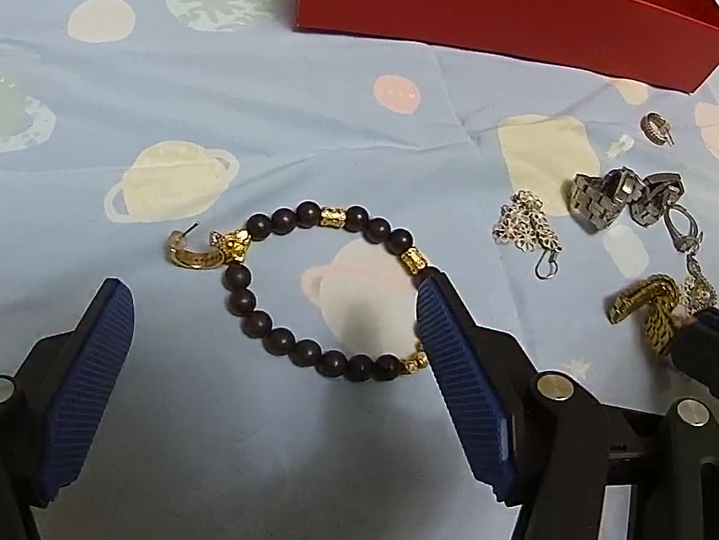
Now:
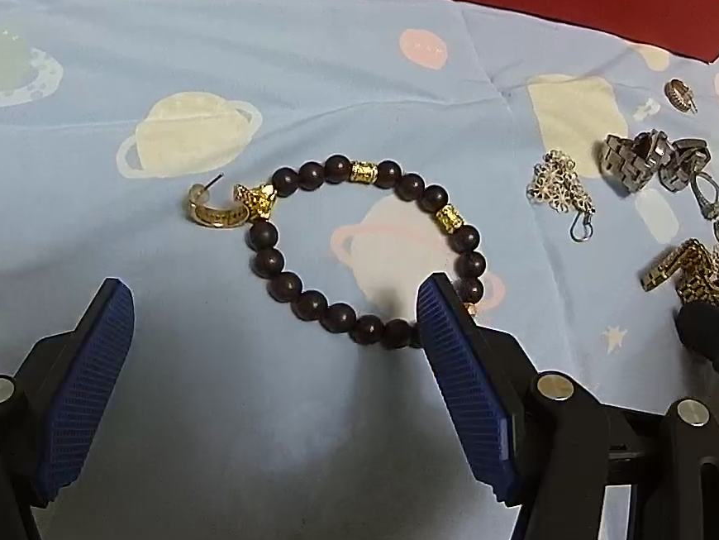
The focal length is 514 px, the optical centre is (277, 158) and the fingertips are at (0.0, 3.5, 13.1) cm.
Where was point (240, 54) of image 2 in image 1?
[220, 103]
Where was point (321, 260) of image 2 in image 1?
[292, 300]
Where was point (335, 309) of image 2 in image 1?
[302, 345]
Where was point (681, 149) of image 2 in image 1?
[653, 184]
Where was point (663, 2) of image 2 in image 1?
[641, 37]
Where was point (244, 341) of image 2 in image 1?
[218, 373]
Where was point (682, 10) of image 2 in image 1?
[661, 43]
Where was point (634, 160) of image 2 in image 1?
[601, 199]
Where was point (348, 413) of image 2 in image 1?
[312, 439]
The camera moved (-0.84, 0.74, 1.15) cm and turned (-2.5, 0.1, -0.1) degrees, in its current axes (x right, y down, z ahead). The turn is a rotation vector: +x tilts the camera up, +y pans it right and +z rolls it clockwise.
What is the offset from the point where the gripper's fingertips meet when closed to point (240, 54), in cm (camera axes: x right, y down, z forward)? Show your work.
Same point in image 1: (220, 103)
Lens distortion: small
With the camera's turn undone = (220, 103) rotated by (2.5, -0.1, 0.1) degrees = (219, 80)
Parallax in y = 80 - 54 = 26 px
Pixels from centre = 80 - 158 = -78 px
Depth = (focal length * move down - pixels from centre * move ahead) / parallax = (514 * 0.74 - (-78) * 1.15) / 26 = (380.36 - (-89.7)) / 26 = 470.06 / 26 = 18.1 cm
Right of the camera = (x - centre x) * depth / focal length = (240 - 277) * 18.1 / 514 = -1.3 cm
Down from the camera = (y - centre y) * depth / focal length = (54 - 158) * 18.1 / 514 = -3.7 cm
Offset = (right, down, depth) - fingertips = (-1.3, -3.7, 18.1) - (0.0, 3.5, 13.1) = (-1.3, -7.2, 5.0) cm
If I closed now, would that point be between the fingertips? no
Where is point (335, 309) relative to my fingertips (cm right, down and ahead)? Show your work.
Same point in image 1: (302, 345)
Lens distortion: small
With the camera's turn undone = (302, 345) rotated by (2.5, -0.1, 0.1) degrees = (300, 320)
Parallax in x = 300 - 335 = -35 px
Pixels from centre = 300 - 277 = 23 px
Depth = (focal length * move right - pixels from centre * move ahead) / parallax = (514 * (-0.84) - 23 * 1.15) / (-35) = (-431.76 - 26.45) / (-35) = -458.21 / (-35) = 13.1 cm
Right of the camera ~ 1.5 cm
Down from the camera ~ 4.0 cm
Offset = (right, down, depth) - fingertips = (1.5, 4.0, 13.1) - (0.0, 3.5, 13.1) = (1.5, 0.5, 0.0) cm
If I closed now, would that point be between the fingertips? yes
